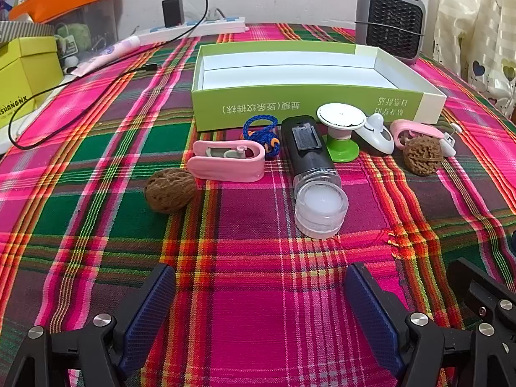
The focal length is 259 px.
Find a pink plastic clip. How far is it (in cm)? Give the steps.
Position in the image: (229, 161)
Edge pixels: (187, 161), (264, 161)
Apparent size = 264 - 187 = 77 px
Actual size ≈ 4.7 cm
Distance from the camera = focal length * actual size / apparent size = 259 * 4.7 / 77 = 15.8 cm
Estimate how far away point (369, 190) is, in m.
0.157
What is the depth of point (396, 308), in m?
0.075
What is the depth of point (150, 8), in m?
0.513
